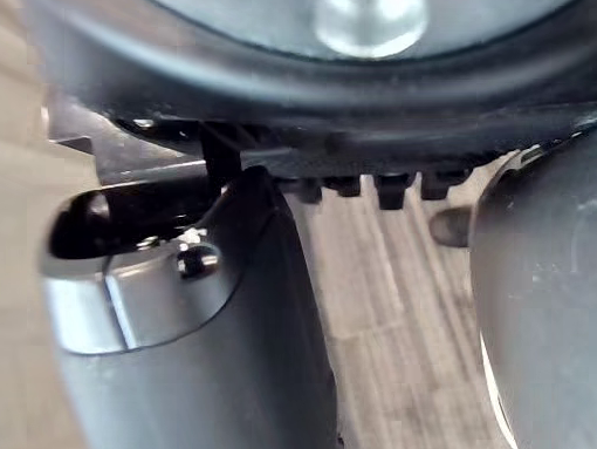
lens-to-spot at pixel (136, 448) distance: 6.0 centimetres
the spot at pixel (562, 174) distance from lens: 6.8 centimetres
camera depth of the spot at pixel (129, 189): 6.7 centimetres
